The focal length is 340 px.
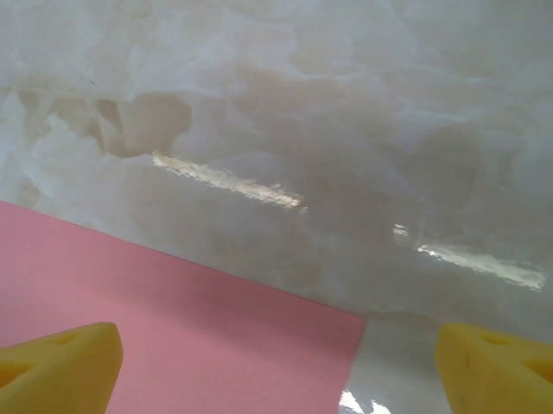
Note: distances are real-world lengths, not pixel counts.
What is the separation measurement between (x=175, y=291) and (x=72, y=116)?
79mm

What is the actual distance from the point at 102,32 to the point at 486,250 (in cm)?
15.5

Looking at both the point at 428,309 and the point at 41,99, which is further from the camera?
the point at 41,99

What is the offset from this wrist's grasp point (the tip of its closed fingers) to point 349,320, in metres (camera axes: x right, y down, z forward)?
(0.023, 0.001, 0.019)

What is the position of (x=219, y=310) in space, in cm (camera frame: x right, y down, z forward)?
(-2.0, 3.6, 12.1)

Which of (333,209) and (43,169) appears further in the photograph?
(43,169)

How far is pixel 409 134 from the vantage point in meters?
0.11

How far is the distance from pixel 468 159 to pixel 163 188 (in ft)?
0.34

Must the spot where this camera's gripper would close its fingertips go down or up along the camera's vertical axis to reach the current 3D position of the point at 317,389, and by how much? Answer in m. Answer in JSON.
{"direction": "down", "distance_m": 0.026}

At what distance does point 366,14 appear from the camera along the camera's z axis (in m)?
0.11

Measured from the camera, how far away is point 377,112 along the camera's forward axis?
0.359ft

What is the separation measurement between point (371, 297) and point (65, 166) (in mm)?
124

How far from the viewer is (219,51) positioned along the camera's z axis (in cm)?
11.8

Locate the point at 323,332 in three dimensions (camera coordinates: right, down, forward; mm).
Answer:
(16, 41, 114)

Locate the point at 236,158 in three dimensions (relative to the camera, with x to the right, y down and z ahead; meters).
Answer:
(-0.014, -0.018, 0.119)

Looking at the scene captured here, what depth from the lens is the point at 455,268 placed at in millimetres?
106

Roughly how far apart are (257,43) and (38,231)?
0.368ft

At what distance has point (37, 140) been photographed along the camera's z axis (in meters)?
0.13

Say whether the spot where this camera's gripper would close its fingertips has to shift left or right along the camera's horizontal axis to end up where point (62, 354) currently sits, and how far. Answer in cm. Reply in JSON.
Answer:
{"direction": "left", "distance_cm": 4.6}

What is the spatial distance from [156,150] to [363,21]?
83mm

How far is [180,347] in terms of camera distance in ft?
0.41

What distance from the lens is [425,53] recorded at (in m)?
0.11

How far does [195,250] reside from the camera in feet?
0.40

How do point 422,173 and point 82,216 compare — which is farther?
point 82,216

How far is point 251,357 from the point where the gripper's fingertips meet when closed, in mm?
32
